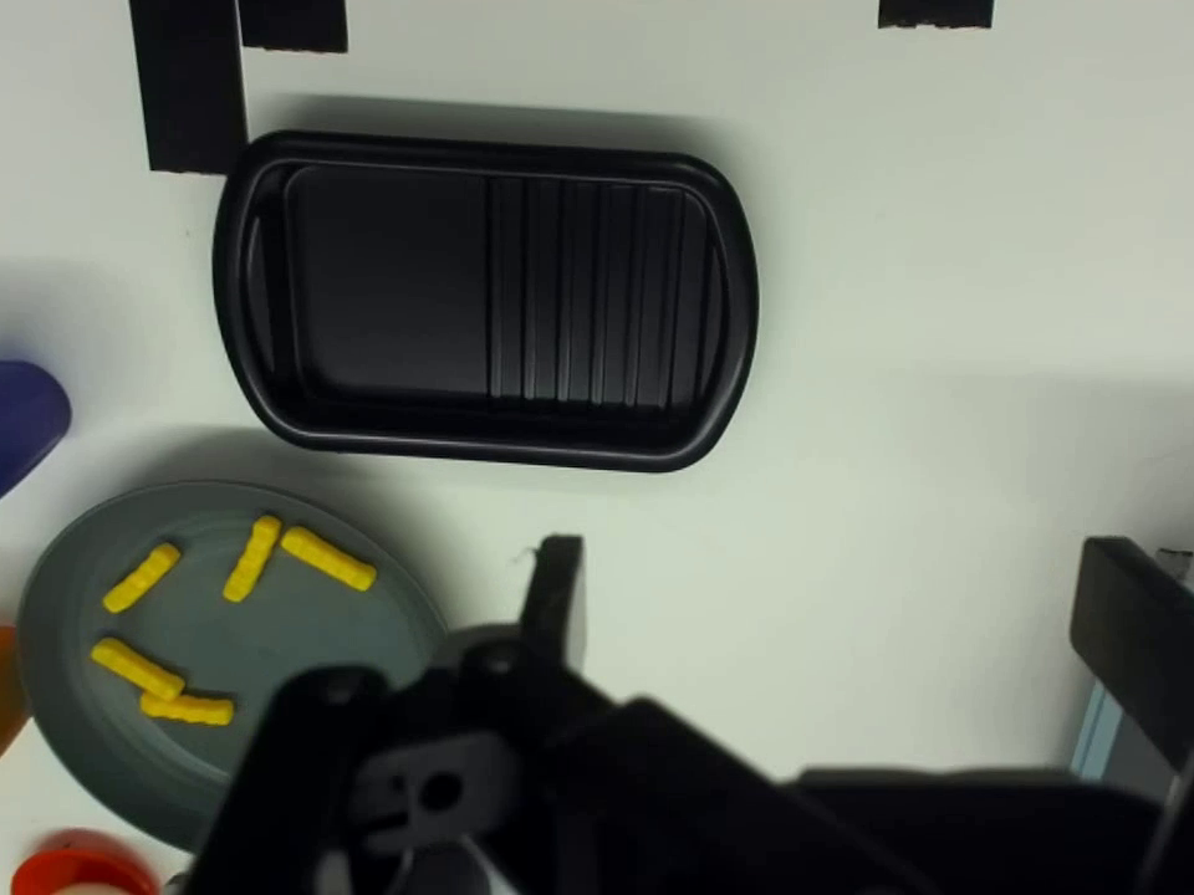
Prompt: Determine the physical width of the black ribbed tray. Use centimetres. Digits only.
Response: 15.2

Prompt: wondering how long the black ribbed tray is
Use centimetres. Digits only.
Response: 26.0

